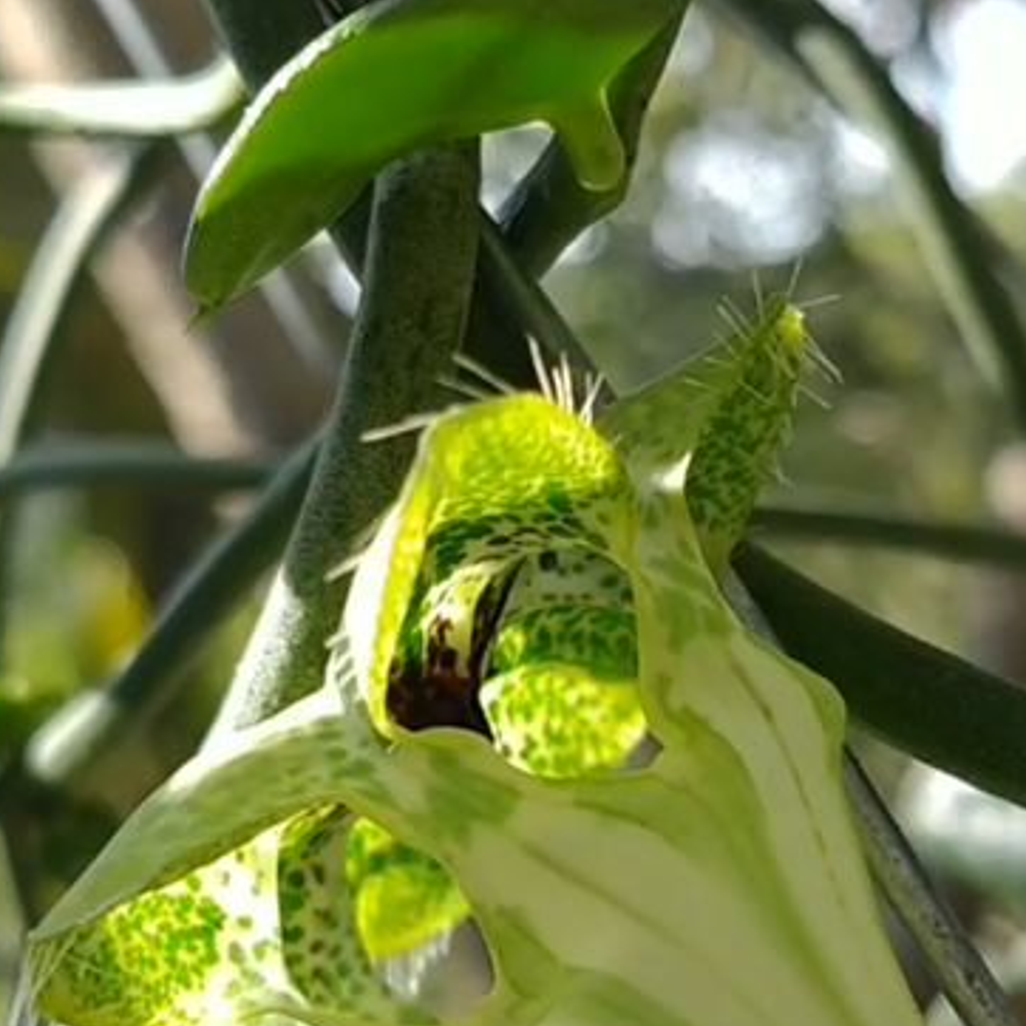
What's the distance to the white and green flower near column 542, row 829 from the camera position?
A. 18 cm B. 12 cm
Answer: B.
